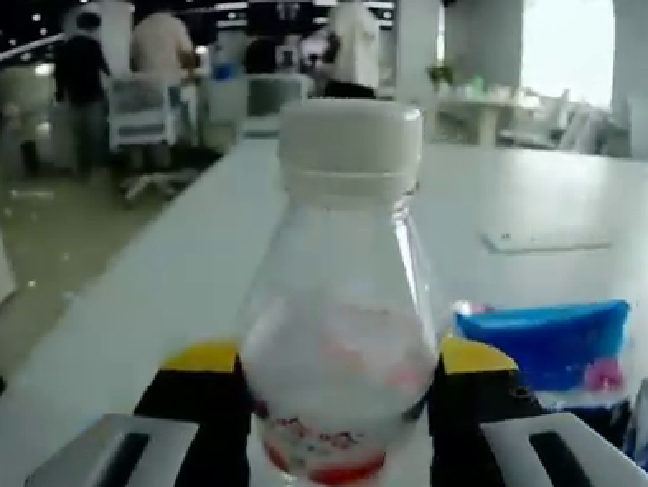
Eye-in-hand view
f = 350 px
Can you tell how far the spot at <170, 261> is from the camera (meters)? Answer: From the lens, the spot at <170, 261> is about 0.37 metres away.
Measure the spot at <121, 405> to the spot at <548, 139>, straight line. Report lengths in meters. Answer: The distance of the spot at <121, 405> from the spot at <548, 139> is about 2.59 metres.
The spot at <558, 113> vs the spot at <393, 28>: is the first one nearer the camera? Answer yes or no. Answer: yes
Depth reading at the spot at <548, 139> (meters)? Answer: The estimated depth of the spot at <548, 139> from the camera is 1.99 metres.
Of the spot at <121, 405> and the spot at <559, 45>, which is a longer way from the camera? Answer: In this photo, of the spot at <121, 405> and the spot at <559, 45>, the more distant one is the spot at <559, 45>.
